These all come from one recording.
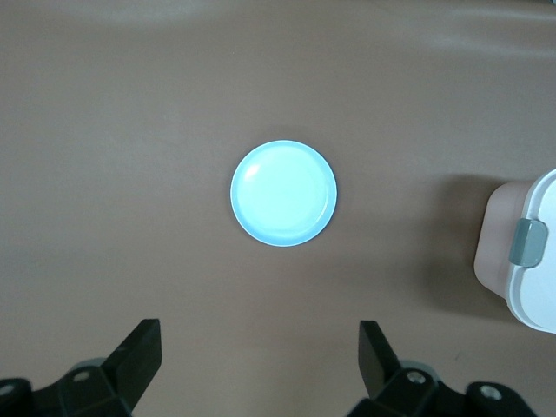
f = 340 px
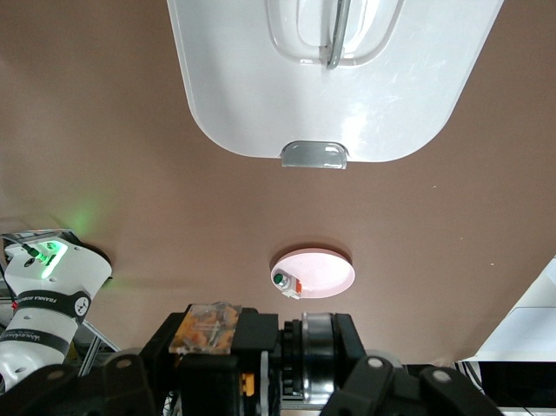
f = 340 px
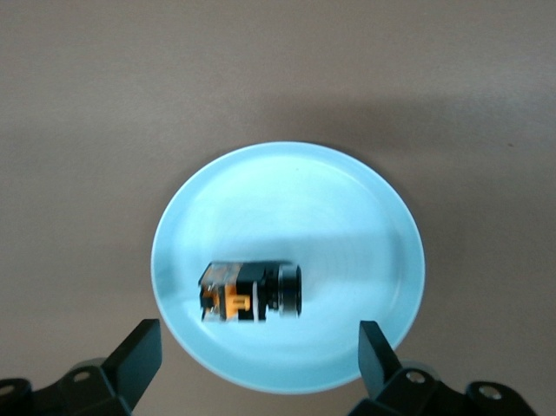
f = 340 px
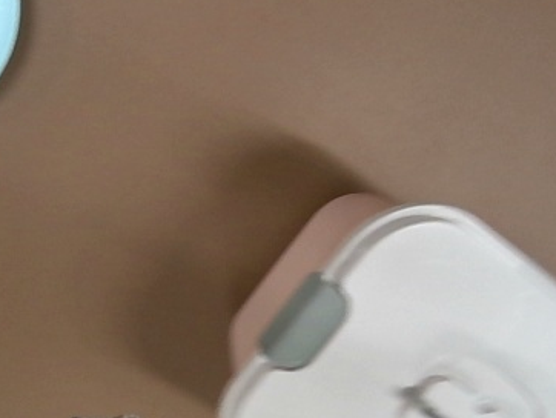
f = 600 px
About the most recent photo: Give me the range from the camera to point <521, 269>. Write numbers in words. Forty-one centimetres
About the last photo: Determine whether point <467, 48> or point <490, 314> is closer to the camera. Point <490, 314>
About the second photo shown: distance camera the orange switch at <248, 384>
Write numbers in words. Twelve centimetres
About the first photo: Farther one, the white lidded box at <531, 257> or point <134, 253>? Point <134, 253>
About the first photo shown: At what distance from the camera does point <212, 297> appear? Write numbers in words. Sixty-two centimetres
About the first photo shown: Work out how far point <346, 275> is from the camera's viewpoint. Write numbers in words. Sixty-two centimetres
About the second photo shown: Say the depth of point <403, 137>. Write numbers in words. Thirty-one centimetres
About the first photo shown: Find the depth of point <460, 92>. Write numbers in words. Fifty-nine centimetres
